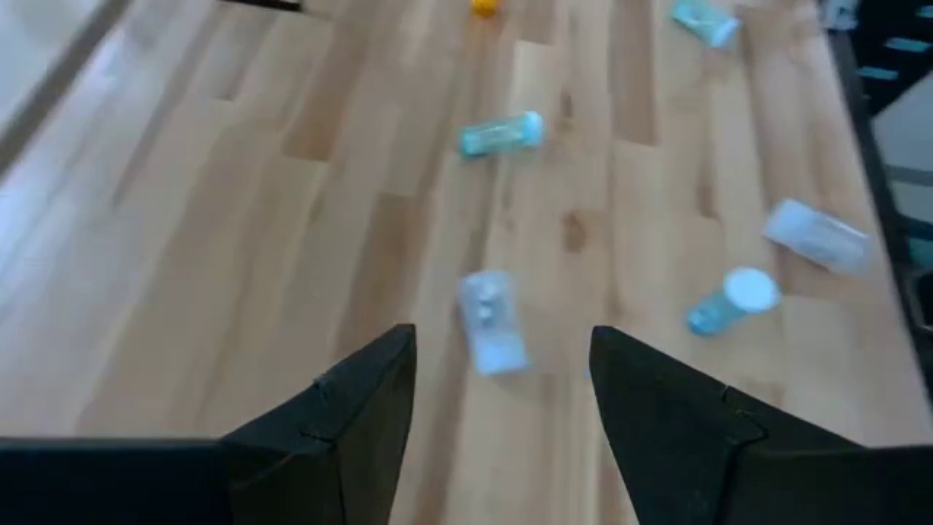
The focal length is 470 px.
the bluish bottle @ [490, 321] len (m) ... 0.065
viewer distance to the bluish bottle @ [490, 321] (m) ... 0.298
measured distance the blue bottle @ [500, 134] to the bluish bottle @ [490, 321] (m) ... 0.160
the bluish bottle @ [490, 321] physical width (m) ... 0.036
